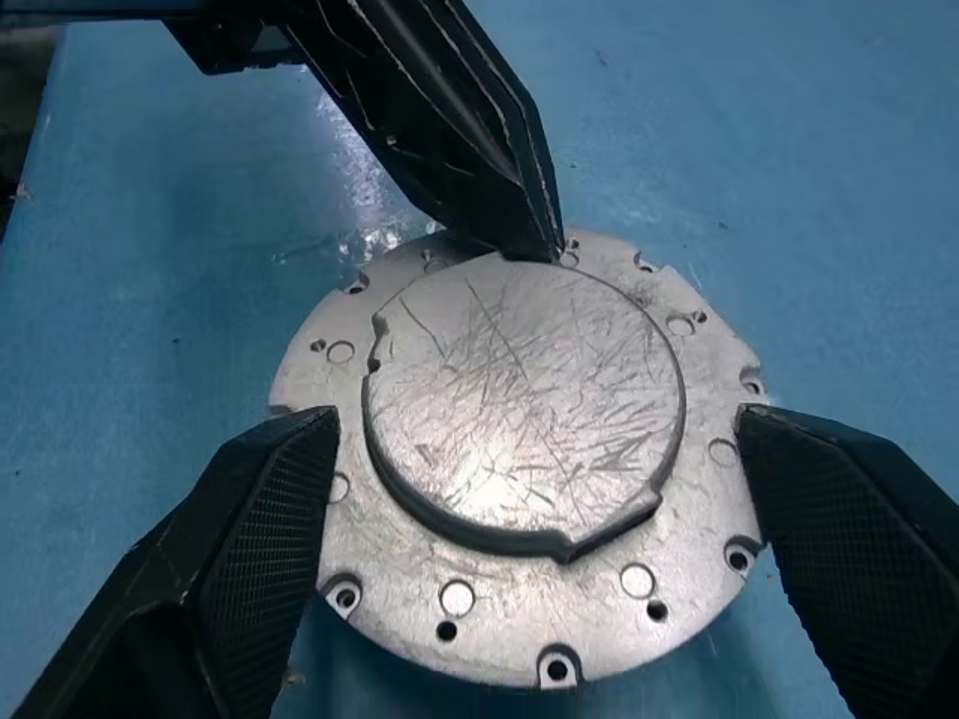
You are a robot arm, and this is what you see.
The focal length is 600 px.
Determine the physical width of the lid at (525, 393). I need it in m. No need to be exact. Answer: 0.05m
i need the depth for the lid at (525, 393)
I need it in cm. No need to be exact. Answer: 10cm
